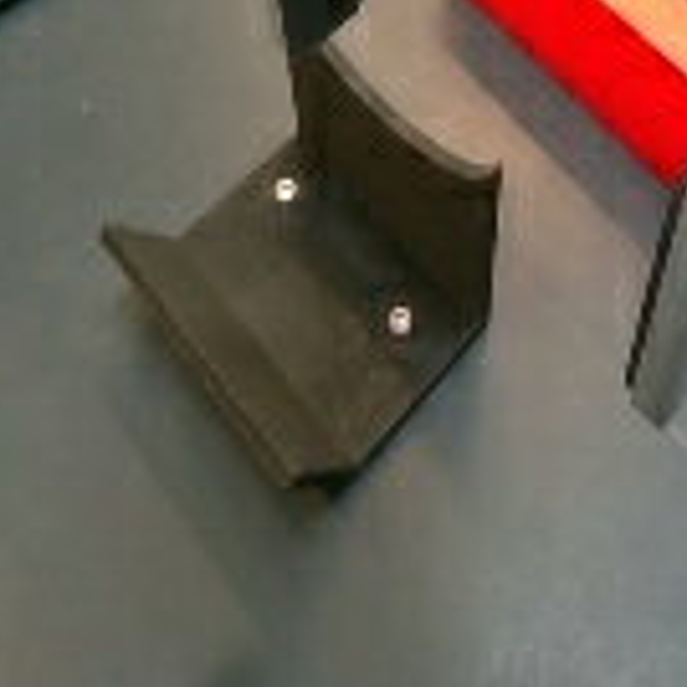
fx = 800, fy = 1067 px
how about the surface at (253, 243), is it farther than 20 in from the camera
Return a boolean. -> false
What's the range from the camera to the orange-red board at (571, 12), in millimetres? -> 367
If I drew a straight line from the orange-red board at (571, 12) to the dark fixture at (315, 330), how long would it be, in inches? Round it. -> 7
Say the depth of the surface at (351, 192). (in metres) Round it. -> 0.37
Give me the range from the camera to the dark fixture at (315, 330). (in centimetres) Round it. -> 34
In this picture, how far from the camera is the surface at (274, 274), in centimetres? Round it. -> 35
